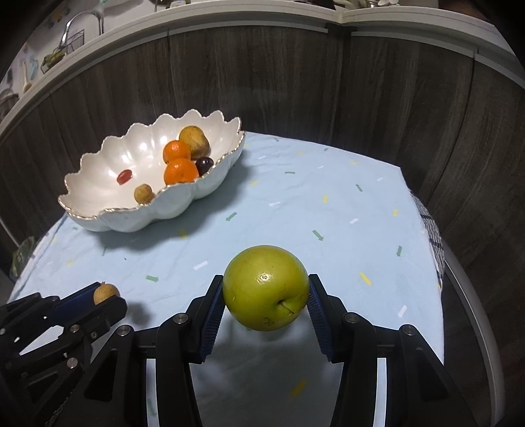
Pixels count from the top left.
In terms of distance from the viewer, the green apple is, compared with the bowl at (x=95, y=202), closer.
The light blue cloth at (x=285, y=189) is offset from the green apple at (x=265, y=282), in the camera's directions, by 0.026 m to the right, 0.074 m up and 0.168 m forward.
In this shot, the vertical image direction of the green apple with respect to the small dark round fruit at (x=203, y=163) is down.
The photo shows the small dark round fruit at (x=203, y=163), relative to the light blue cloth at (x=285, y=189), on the left.
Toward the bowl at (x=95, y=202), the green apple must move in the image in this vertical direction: up.
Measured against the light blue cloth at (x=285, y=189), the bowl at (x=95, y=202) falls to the left in the image.
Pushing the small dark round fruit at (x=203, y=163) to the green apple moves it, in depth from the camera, closer
